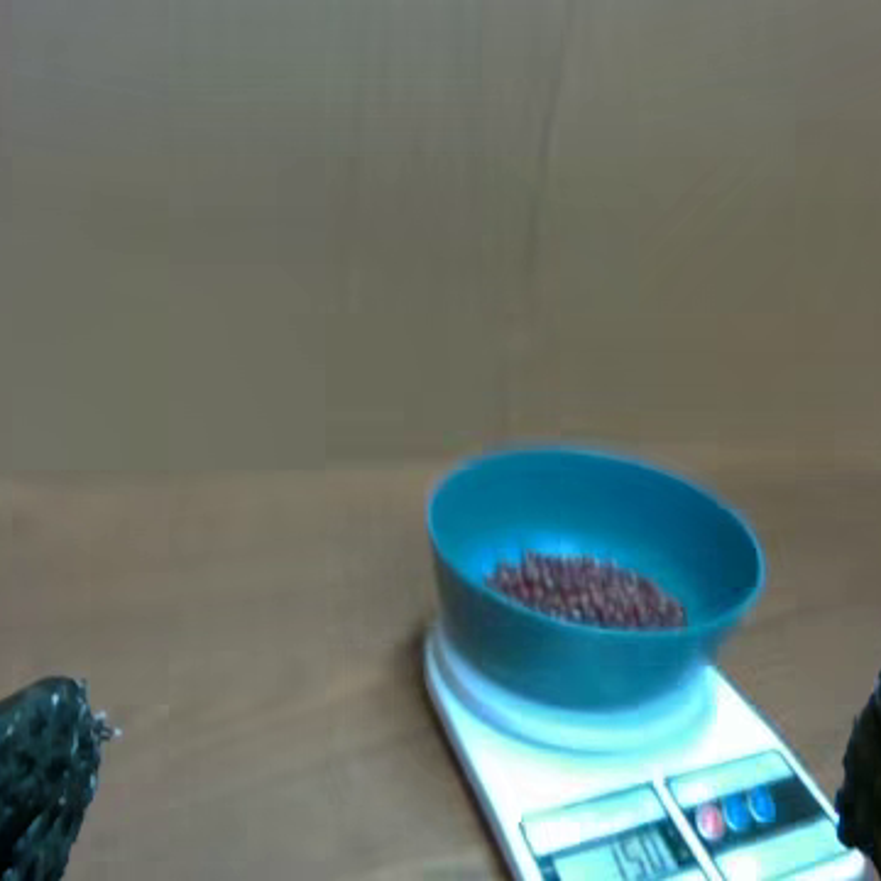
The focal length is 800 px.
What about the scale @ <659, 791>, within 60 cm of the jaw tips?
Yes
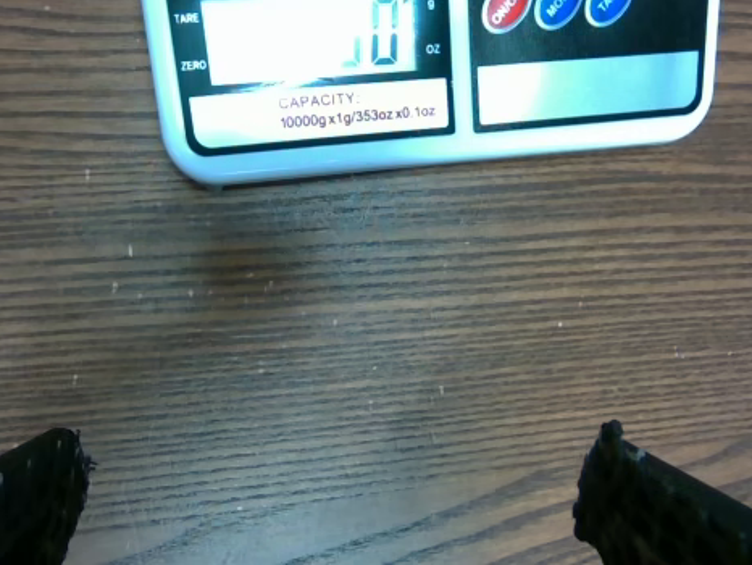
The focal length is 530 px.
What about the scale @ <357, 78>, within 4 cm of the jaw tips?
No
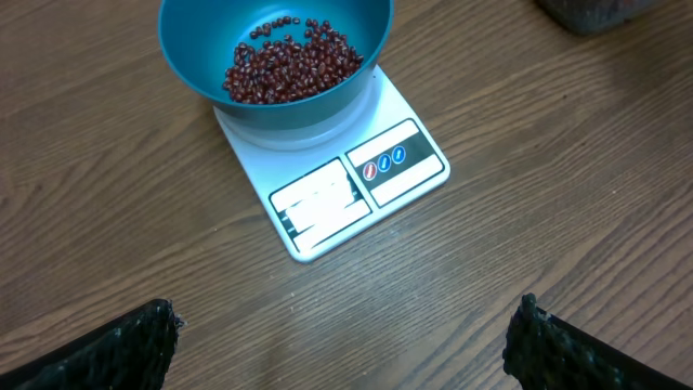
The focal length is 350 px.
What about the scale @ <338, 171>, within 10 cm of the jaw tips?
No
